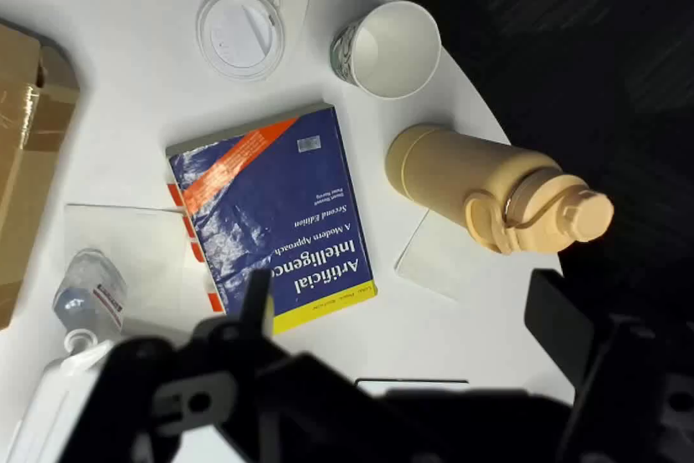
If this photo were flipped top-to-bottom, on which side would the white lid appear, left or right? left
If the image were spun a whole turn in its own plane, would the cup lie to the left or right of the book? right
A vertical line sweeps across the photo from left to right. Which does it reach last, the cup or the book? the cup
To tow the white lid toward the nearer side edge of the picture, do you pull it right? no
